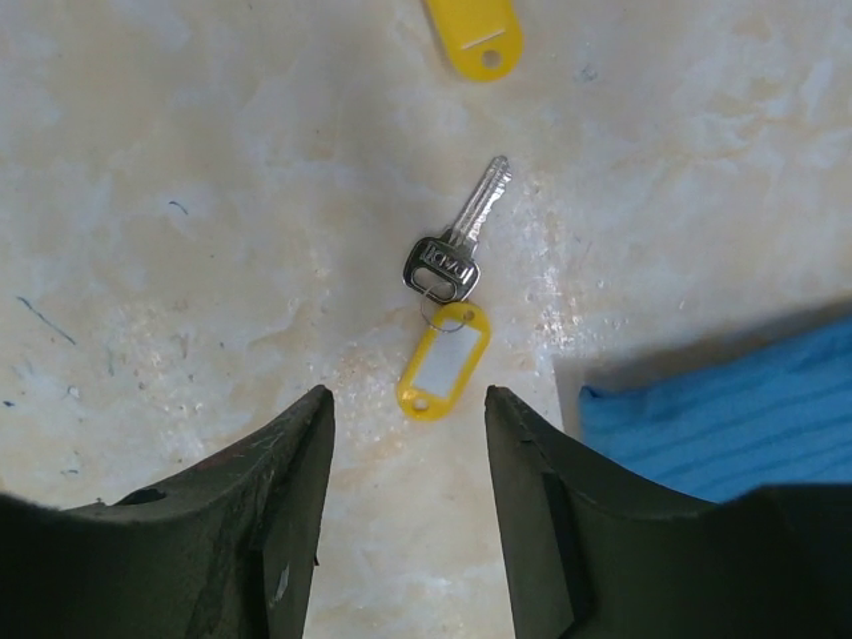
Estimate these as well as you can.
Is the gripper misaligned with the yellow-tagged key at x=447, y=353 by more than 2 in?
No.
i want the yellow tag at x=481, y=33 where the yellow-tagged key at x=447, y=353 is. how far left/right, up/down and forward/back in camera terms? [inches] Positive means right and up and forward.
(-0.3, -3.7, 1.6)
